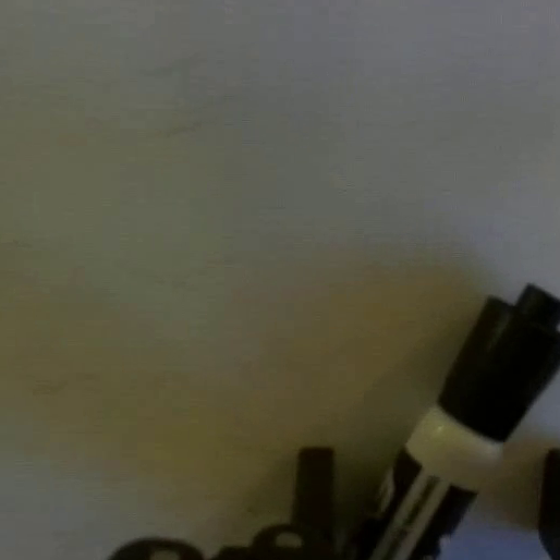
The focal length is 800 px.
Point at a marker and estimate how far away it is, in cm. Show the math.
Location: (514, 352)
Endpoints: (421, 419), (497, 463)
Span in the image = sqrt((497 - 421)**2 + (463 - 419)**2) = 88 px
True span ~ 1.7 cm
Distance from the camera = focal length * true span / span in the image = 800 * 1.7 / 88 = 15.5 cm
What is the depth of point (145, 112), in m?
0.146
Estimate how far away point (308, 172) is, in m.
0.150
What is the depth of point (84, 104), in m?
0.145
